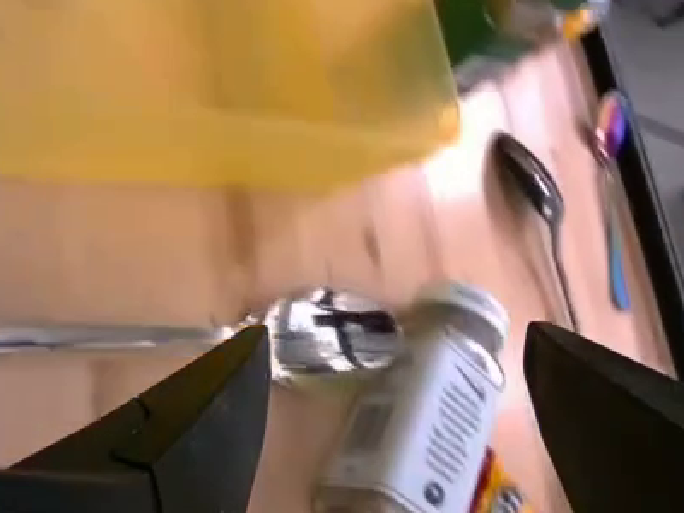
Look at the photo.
fingertip-to-metal spoon at (336, 334) distance (centimeters) ... 11
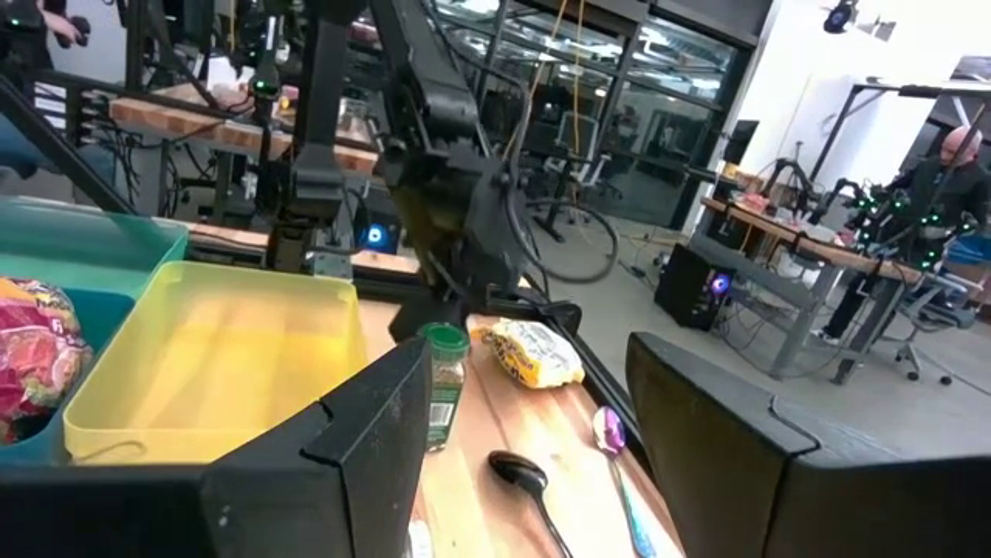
fingertip-to-chicken ramen packet at (47, 354) distance (centimeters) ... 35
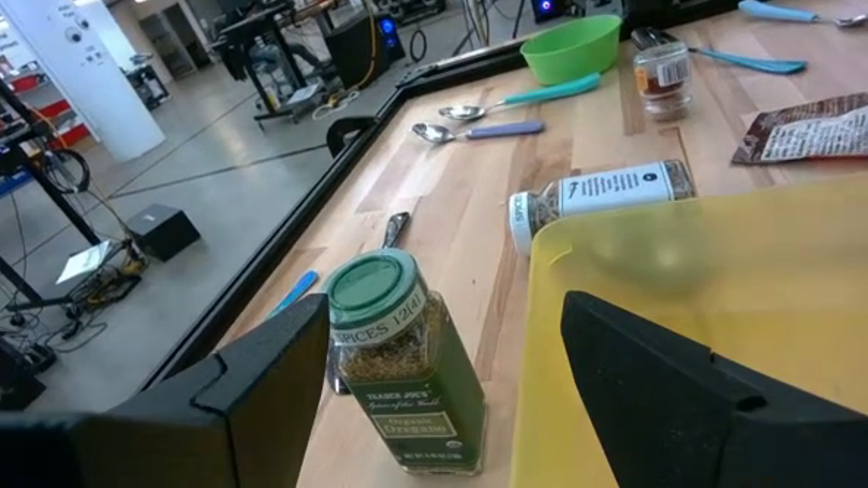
fingertip-to-green-lidded spice jar distance (centimeters) ... 9
